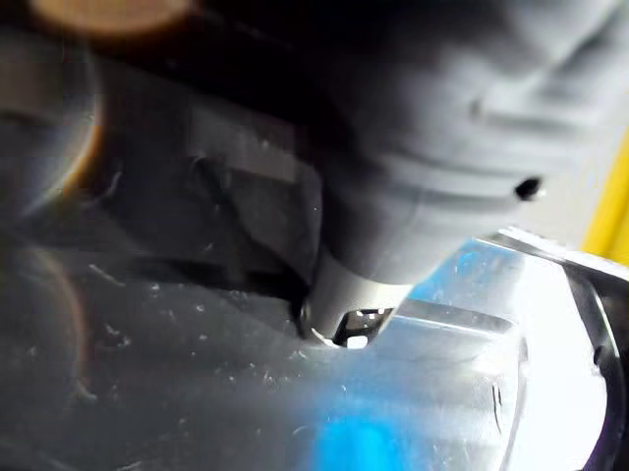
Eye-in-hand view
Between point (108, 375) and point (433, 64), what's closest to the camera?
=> Point (433, 64), by the look of it.
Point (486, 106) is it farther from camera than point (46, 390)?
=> no
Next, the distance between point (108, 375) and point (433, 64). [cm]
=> It's about 17 centimetres.
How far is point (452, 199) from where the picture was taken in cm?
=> Point (452, 199) sits about 8 centimetres away.
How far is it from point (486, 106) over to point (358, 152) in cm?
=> 3 centimetres
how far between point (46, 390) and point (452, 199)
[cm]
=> ~18 centimetres
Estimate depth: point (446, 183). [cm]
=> Roughly 7 centimetres.
